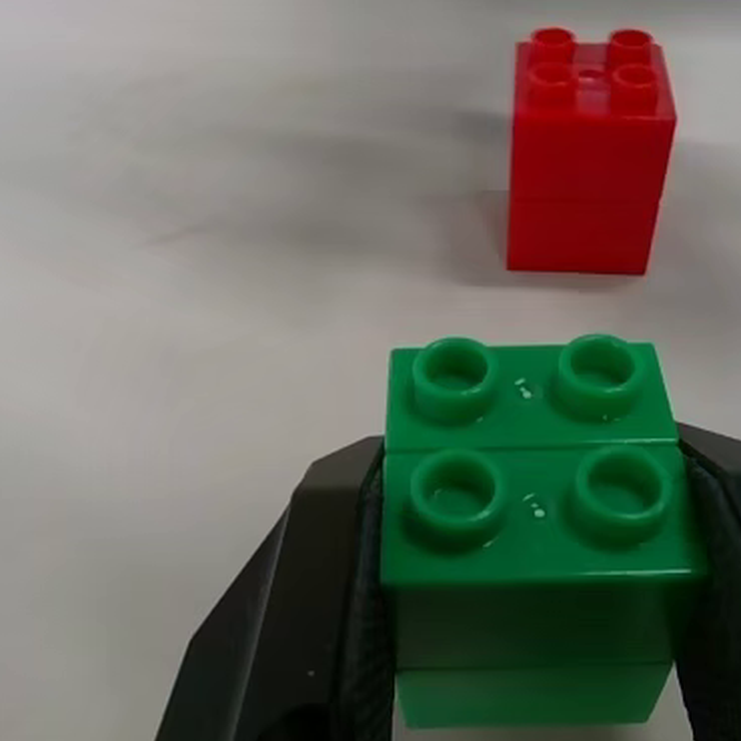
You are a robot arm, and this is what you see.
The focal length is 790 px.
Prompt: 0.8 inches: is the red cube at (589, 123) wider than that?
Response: Yes

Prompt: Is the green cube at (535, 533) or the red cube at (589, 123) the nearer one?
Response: green cube

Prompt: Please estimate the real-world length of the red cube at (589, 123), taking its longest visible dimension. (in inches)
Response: 2.0

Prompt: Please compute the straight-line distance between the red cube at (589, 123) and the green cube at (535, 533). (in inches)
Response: 4.3

